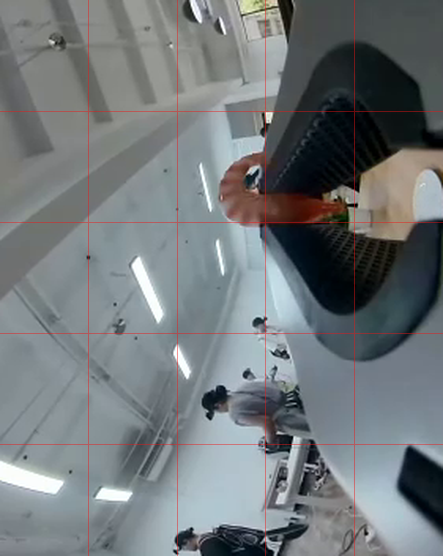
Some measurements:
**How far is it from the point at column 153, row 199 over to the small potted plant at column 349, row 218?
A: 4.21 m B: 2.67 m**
A

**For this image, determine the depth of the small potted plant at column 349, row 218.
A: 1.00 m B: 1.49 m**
A

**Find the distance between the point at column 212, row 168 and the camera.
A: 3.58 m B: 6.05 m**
B

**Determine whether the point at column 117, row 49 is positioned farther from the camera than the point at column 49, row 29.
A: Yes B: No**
A

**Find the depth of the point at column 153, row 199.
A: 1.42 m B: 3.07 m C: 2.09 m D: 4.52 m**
D

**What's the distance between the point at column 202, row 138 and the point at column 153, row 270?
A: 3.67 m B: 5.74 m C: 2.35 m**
A

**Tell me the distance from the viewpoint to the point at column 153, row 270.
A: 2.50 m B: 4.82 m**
B

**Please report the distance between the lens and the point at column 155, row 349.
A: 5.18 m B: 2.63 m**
A

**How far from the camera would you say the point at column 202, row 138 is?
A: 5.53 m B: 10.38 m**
A

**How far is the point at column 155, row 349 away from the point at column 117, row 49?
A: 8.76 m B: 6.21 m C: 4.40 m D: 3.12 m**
B

